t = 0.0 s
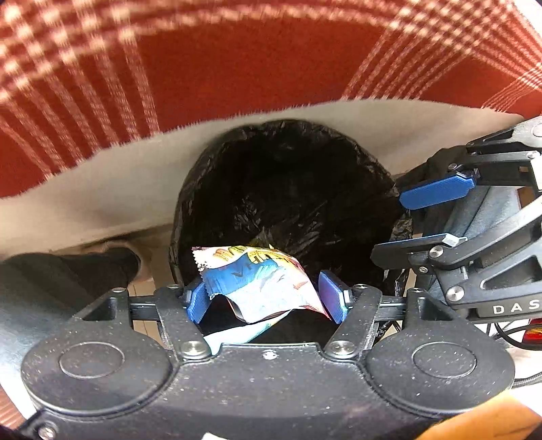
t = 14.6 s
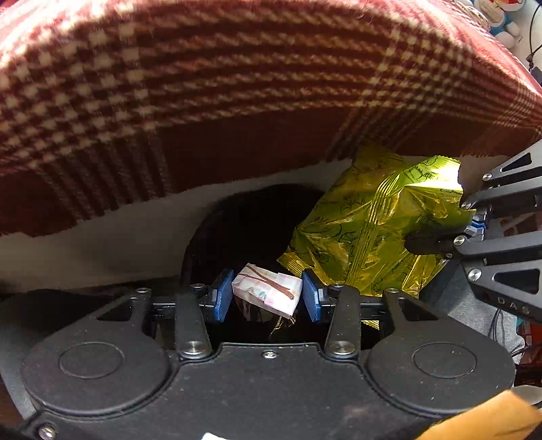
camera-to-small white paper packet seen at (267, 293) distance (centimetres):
14.0
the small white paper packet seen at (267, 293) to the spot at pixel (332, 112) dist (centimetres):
11.6
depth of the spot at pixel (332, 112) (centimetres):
14.5
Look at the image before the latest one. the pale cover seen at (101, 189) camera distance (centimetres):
29.4
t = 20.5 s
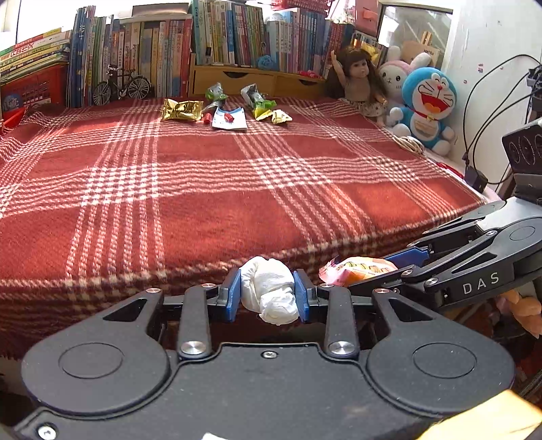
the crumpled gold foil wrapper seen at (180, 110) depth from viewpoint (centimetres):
40.0
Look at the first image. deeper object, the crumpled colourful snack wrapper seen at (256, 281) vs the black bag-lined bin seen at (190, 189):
black bag-lined bin
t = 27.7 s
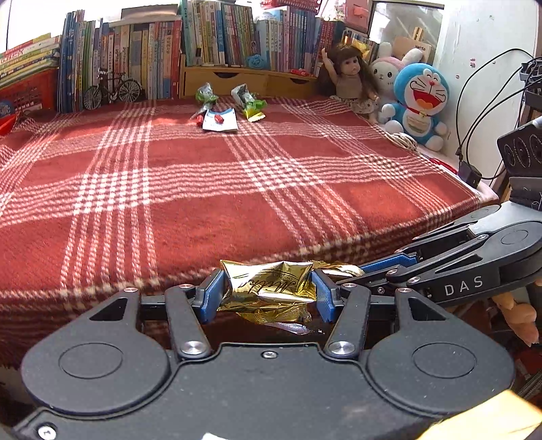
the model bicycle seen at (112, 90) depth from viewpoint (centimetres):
52.1
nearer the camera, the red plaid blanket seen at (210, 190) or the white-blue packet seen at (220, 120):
red plaid blanket
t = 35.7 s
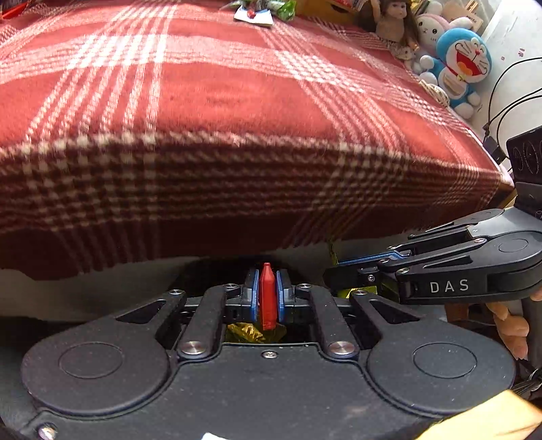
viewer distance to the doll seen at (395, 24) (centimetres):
50.0
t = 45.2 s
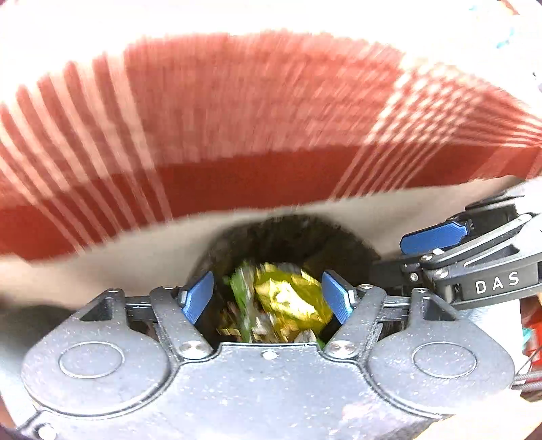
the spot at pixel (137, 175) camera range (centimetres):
11.9
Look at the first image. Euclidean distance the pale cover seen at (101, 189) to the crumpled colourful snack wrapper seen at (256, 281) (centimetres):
29.2
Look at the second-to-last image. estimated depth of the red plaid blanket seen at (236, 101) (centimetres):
15.2
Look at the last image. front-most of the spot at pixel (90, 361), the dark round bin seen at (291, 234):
spot at pixel (90, 361)
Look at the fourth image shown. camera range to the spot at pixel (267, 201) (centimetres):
26.3
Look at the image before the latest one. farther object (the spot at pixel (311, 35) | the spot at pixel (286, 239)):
spot at pixel (311, 35)
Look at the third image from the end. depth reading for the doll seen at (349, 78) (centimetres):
66.4
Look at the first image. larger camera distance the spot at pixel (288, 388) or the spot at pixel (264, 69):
spot at pixel (264, 69)
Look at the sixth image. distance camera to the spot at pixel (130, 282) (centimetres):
42.7
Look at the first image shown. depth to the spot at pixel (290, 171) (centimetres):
33.9
